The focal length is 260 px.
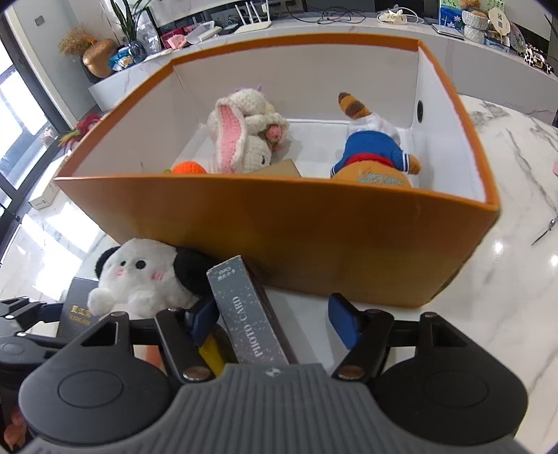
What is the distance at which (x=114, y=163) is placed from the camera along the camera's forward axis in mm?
224

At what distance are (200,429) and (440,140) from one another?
20.1 cm

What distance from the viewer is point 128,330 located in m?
0.073

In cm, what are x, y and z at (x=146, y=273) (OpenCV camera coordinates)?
(-8.2, 2.4, 15.1)

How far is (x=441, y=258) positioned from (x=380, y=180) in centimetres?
7.4

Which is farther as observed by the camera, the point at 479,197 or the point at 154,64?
the point at 154,64

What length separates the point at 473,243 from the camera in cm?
8.6

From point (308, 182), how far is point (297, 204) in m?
0.013

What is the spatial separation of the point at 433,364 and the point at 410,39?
0.858 ft

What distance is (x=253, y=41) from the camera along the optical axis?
0.726 ft

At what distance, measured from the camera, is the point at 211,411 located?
43 mm

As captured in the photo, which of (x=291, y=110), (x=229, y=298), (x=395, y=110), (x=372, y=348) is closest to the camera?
(x=372, y=348)

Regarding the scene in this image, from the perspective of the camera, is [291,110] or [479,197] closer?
[479,197]

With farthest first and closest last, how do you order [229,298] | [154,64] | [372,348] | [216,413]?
[154,64], [229,298], [372,348], [216,413]

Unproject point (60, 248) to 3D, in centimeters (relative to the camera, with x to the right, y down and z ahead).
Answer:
(-31.4, 1.9, 28.8)

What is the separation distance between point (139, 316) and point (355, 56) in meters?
0.286

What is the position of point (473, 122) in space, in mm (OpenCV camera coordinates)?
(272, -156, 255)

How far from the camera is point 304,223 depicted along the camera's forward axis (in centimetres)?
11.2

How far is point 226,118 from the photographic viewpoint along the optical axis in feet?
0.703

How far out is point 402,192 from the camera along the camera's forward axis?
0.264 ft

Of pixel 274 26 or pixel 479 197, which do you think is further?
pixel 274 26

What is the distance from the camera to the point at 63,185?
0.161 metres

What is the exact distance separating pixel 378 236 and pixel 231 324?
7.7 centimetres
